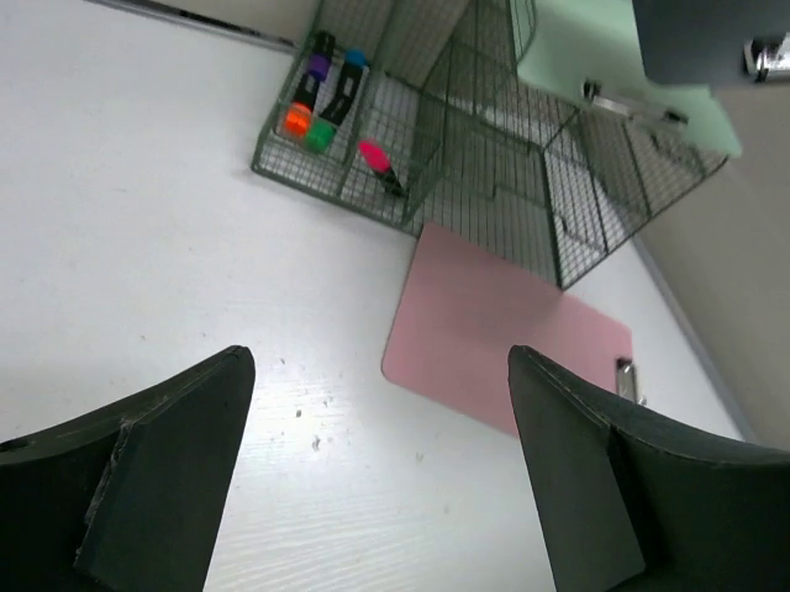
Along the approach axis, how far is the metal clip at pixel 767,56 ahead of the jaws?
0.22m
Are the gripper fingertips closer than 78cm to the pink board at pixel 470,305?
Yes
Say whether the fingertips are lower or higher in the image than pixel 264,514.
Higher
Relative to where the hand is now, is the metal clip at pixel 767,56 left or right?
Right
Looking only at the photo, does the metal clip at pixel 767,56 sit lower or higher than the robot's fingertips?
Higher
